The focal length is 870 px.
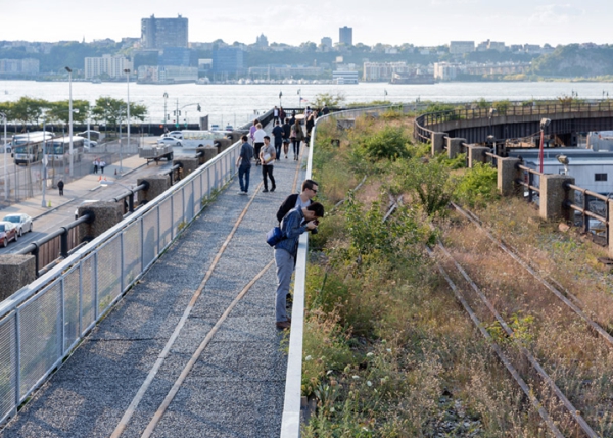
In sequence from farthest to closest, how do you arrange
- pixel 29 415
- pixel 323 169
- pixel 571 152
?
pixel 571 152, pixel 323 169, pixel 29 415

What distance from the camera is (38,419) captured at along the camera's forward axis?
8.59 metres

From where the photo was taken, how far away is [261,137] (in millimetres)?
27516

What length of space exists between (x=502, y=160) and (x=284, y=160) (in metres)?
9.98

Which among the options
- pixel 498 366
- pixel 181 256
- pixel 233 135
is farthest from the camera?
pixel 233 135

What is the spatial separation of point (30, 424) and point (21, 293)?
1339 mm

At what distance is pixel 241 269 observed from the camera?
15.0 m

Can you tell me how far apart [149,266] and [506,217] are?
10.7 meters

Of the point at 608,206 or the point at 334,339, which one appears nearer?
the point at 334,339

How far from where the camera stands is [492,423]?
9047 millimetres

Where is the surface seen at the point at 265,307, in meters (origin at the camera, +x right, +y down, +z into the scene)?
(-0.60, 1.30, 12.63)

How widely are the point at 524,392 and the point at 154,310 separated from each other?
17.4 feet

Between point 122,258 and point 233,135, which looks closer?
point 122,258

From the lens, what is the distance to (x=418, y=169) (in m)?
23.6

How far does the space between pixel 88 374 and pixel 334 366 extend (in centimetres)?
291

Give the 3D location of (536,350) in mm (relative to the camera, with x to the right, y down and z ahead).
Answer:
(3053, 1747, 11477)

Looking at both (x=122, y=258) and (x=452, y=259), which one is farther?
(x=452, y=259)

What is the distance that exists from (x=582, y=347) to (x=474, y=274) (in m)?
4.50

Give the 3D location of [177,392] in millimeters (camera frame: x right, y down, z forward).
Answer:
(-1385, 1862, 9281)

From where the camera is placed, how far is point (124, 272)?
1302cm

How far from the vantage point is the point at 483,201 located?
25.0m

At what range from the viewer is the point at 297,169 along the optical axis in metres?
30.4

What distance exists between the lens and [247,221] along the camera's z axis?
65.4ft
